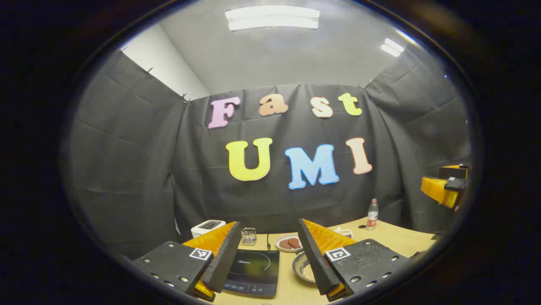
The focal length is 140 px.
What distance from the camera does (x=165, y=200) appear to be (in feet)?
2.506

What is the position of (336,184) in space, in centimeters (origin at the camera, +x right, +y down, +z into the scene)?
(47.6, 23.9, 88.2)

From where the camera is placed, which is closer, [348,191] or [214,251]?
[214,251]

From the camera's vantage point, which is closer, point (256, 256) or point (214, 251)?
point (214, 251)

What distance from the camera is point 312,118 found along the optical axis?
102.3 centimetres

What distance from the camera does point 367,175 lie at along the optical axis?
86.1 centimetres

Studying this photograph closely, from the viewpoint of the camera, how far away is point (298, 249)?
52.9 centimetres

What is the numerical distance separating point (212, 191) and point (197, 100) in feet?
3.487

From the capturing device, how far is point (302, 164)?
3.076 feet

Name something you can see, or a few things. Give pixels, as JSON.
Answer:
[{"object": "cooktop", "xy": [253, 271]}, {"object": "pot", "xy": [303, 267]}]

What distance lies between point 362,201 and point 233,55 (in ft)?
8.893

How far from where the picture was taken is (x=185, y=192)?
907 mm

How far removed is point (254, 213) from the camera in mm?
878

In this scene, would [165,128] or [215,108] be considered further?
[215,108]

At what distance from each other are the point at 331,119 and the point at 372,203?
2.589 ft

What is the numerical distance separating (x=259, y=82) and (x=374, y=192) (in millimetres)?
2592

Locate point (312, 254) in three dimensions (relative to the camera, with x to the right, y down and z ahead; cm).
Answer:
(3.1, 8.6, 7.3)

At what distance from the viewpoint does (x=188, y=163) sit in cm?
96.4
